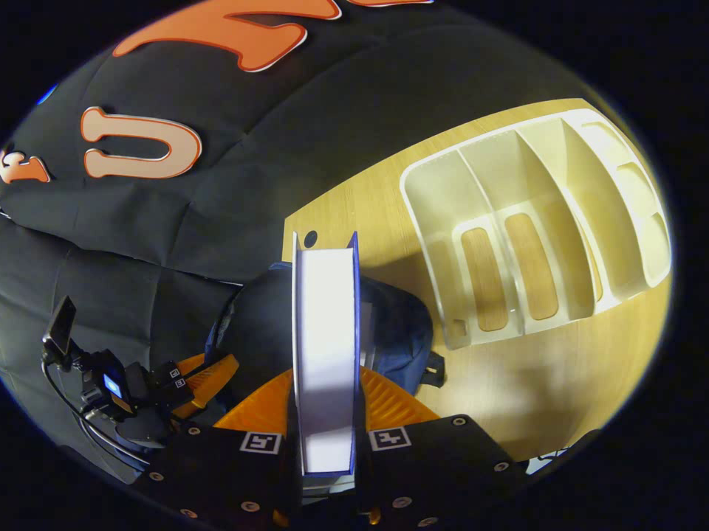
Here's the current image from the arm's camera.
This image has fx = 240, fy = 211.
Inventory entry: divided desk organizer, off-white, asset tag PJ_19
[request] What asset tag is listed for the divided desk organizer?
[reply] PJ_19
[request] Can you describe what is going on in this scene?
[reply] A gripper with orange fingers holds a thick book over the edge of a light wooden table. A pale, divided organizer stands on the table, and dark fabric with large orange letters fills the background. Another device with orange parts and a cable is visible at the left.
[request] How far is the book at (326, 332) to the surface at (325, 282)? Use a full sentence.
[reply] The direct distance between the book at (326, 332) and the surface at (325, 282) works out to 0.030 m.
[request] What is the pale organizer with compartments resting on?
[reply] It is on the light wooden table.
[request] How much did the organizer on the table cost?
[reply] The photo can't tell me that.
